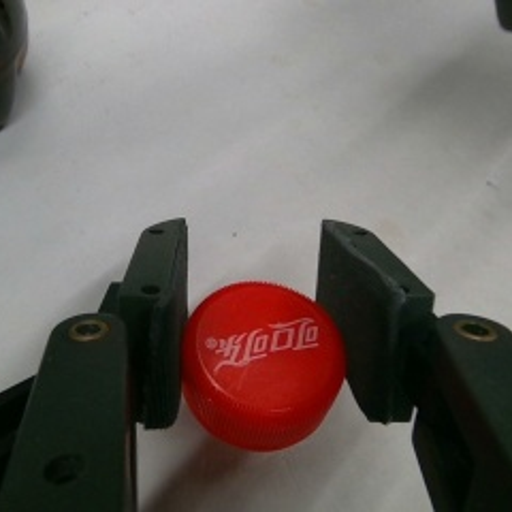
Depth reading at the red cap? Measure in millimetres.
78 mm
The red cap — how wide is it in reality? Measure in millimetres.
27 mm
